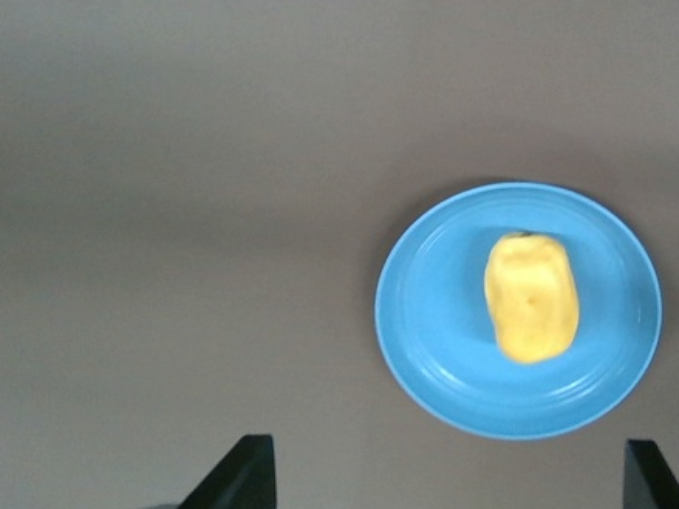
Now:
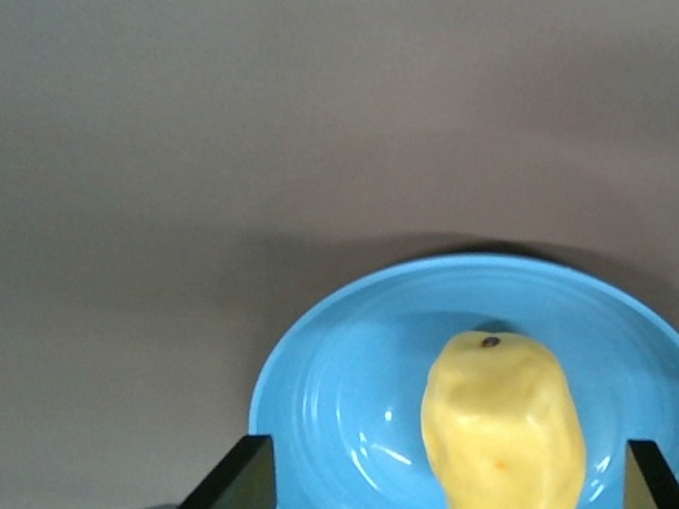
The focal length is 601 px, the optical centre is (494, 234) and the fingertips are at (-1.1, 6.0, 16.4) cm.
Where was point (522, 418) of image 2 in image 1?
[544, 272]
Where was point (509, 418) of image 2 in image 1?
[536, 272]
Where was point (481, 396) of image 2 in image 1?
[521, 260]
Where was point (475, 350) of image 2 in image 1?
[517, 238]
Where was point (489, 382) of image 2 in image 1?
[525, 253]
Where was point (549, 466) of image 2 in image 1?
[559, 302]
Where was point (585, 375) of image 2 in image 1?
[579, 267]
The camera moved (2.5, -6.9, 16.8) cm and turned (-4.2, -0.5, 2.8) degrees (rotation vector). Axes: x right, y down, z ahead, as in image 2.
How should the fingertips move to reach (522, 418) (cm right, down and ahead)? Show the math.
In image 1: (544, 272)
Lens distortion: small
Without the rotation = (544, 272) rotated by (4.2, 0.5, -2.8) degrees = (550, 225)
Parallax in y = 225 − 418 = -193 px
Pixels from centre = 225 − 234 = -9 px
Depth = (focal length × move down − pixels from centre × move ahead) ÷ parallax = (601 × (-6.9) − (-9) × 16.8) ÷ (-193) = (-4146.9 − (-151.2)) ÷ (-193) = -3995.7 ÷ (-193) = 20.7 cm
Right of the camera = (x − centre x) × depth ÷ focal length = (522 − 494) × 20.7 ÷ 601 = 1.0 cm
Down from the camera = (y − centre y) × depth ÷ focal length = (418 − 234) × 20.7 ÷ 601 = 6.3 cm
Offset = (right, down, depth) − fingertips = (1.0, 6.3, 20.7) − (-1.1, 6.0, 16.4) = (2.1, 0.3, 4.3) cm
Would the fingertips close on that exact spot? no
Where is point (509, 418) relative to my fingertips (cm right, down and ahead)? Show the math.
In image 1: (536, 272)
Lens distortion: small
Without the rotation = (536, 272) rotated by (4.2, 0.5, -2.8) degrees = (542, 226)
Parallax in y = 226 − 418 = -192 px
Pixels from centre = 226 − 234 = -8 px
Depth = (focal length × move down − pixels from centre × move ahead) ÷ parallax = (601 × (-6.9) − (-8) × 16.8) ÷ (-192) = (-4146.9 − (-134.4)) ÷ (-192) = -4012.5 ÷ (-192) = 20.9 cm
Right of the camera = (x − centre x) × depth ÷ focal length = (509 − 494) × 20.9 ÷ 601 = 0.5 cm
Down from the camera = (y − centre y) × depth ÷ focal length = (418 − 234) × 20.9 ÷ 601 = 6.4 cm
Offset = (right, down, depth) − fingertips = (0.5, 6.4, 20.9) − (-1.1, 6.0, 16.4) = (1.6, 0.4, 4.5) cm
Would the fingertips close on that exact spot? no
